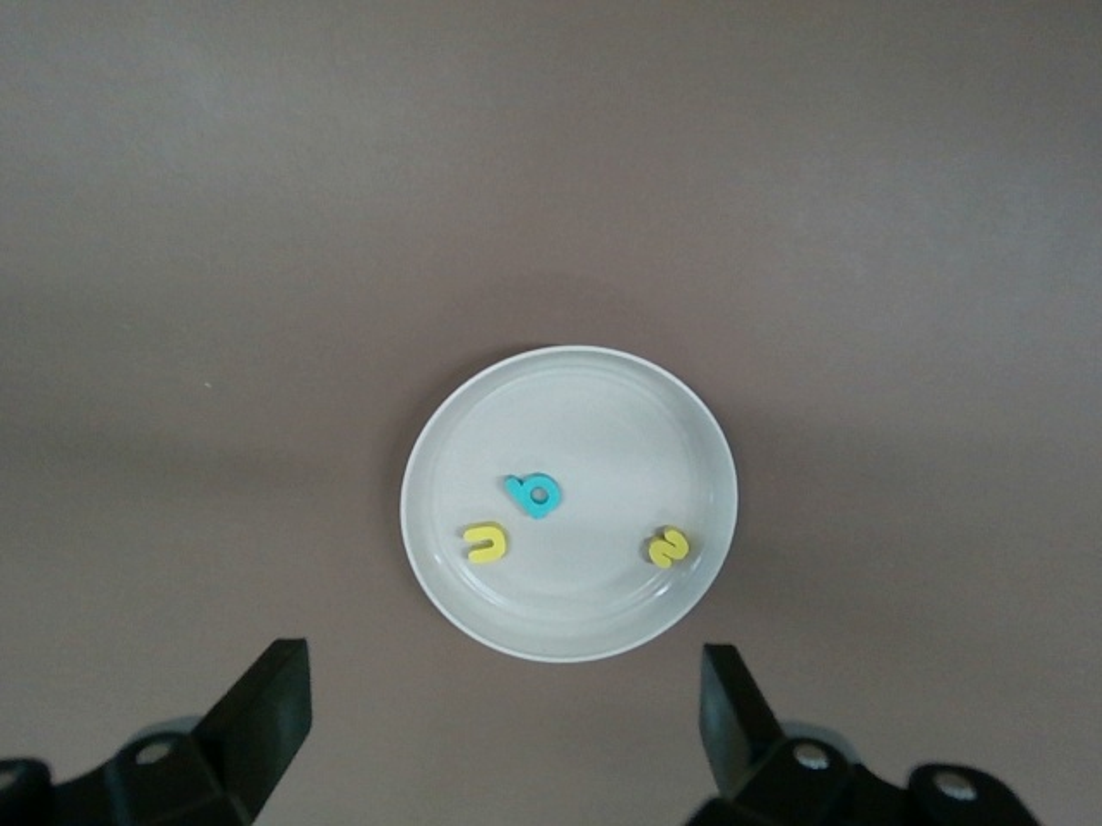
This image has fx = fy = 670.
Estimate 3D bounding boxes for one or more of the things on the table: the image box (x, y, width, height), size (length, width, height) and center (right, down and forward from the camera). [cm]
- white plate: [401, 346, 336, 317]; [19.4, 19.4, 2.0]; [1.2, 5.8, 40.4] cm

